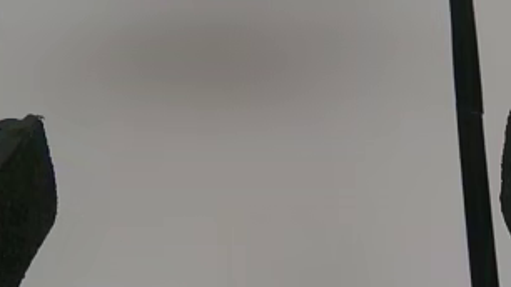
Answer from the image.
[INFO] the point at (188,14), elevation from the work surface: 0.0 cm
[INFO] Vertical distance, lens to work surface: 42.8 cm
